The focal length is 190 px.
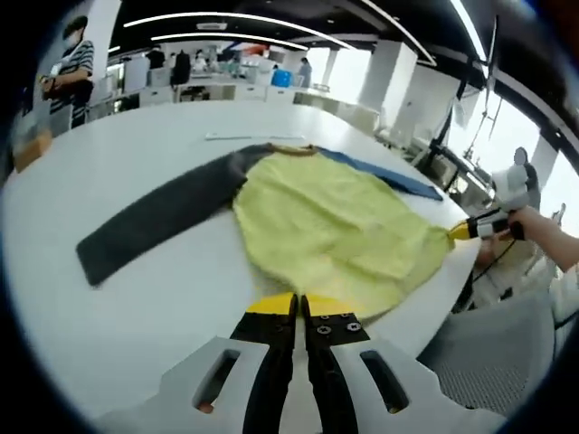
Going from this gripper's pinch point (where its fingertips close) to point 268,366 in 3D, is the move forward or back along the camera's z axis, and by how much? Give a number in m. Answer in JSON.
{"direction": "back", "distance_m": 0.075}

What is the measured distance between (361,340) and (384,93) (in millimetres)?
4262

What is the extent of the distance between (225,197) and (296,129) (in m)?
0.445

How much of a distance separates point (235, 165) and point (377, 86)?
422.3cm

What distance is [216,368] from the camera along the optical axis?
0.044m

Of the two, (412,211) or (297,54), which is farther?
(297,54)

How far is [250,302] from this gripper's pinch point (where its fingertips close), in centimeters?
8.0

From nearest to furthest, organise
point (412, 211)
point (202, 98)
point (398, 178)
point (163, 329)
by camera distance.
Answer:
point (163, 329), point (412, 211), point (398, 178), point (202, 98)

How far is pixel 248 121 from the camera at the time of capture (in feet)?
1.920

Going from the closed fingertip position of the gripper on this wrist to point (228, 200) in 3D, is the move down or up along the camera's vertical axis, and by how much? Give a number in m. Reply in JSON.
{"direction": "up", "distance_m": 0.071}

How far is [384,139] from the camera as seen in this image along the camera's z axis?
2992 millimetres

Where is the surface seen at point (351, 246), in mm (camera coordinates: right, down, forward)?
(73, 44, 252)

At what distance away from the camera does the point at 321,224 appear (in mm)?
273

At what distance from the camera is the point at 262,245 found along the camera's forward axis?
0.223 meters

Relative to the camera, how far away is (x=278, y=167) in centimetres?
36.1

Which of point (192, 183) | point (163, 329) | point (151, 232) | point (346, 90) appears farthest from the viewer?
point (346, 90)

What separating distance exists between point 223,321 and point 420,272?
0.901 ft

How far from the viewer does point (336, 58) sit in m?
4.339

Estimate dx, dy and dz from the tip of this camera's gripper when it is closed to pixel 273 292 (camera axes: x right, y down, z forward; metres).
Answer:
(-0.023, 0.032, 0.064)

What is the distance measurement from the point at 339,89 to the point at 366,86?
4.754 feet

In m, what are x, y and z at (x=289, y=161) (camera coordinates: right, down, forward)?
(-0.019, -0.112, 0.398)

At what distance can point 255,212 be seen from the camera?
0.264 meters

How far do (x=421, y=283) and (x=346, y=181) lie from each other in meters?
0.249

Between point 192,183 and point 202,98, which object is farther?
point 202,98

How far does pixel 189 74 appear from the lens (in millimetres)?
1499

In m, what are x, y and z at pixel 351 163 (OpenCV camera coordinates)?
(0.139, -0.132, 0.472)

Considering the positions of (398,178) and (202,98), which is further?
(202,98)
